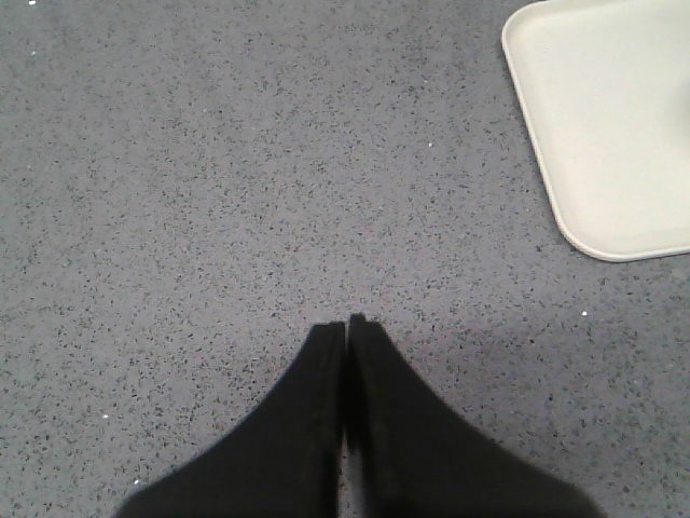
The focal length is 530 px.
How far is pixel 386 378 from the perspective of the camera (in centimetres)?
9.3

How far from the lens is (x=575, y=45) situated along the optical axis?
15.94 inches

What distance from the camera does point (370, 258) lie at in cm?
35.7

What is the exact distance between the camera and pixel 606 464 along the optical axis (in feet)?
0.922

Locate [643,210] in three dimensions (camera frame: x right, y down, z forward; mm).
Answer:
(188, -15, 337)

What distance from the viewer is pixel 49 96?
48.3 cm

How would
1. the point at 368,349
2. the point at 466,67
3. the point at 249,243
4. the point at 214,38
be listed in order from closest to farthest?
the point at 368,349, the point at 249,243, the point at 466,67, the point at 214,38

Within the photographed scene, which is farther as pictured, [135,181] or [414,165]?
[135,181]

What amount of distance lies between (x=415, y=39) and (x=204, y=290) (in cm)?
26.4

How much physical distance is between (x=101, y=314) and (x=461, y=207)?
26.2cm

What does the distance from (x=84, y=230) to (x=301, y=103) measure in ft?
0.640

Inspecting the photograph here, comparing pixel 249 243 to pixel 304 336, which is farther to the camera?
pixel 249 243

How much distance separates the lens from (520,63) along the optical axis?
40.6 centimetres

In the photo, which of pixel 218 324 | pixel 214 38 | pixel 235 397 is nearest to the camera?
pixel 235 397

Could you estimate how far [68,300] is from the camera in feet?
1.257

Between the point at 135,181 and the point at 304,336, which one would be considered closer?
the point at 304,336

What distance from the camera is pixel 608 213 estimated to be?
340mm

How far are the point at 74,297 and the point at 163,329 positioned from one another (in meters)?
0.077

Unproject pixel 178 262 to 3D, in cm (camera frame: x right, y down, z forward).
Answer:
(-12.1, 2.0, 38.1)

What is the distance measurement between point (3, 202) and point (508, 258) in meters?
0.397

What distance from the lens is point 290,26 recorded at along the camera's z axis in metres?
0.471

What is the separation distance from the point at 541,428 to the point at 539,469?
255mm

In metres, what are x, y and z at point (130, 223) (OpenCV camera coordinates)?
(-0.163, -0.008, 0.404)
